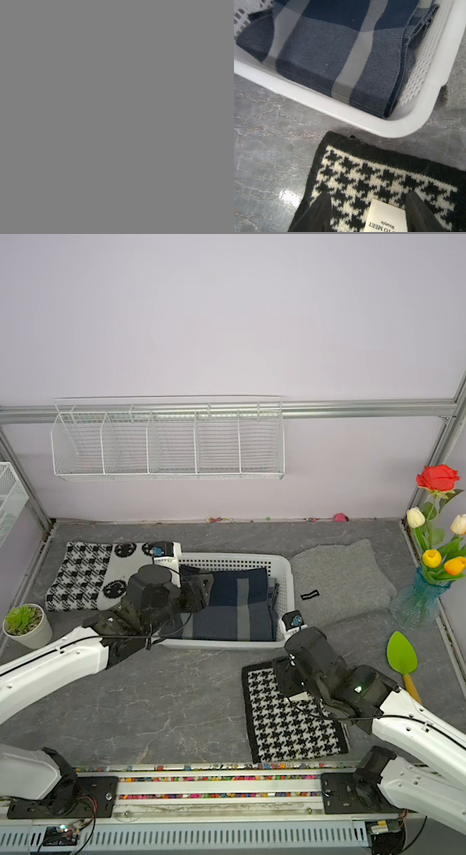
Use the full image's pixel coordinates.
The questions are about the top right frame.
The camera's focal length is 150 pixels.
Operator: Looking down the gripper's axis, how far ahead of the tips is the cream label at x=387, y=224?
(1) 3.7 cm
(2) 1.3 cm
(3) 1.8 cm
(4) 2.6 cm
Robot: 1
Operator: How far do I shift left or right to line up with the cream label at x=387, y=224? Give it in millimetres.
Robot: 20 mm right
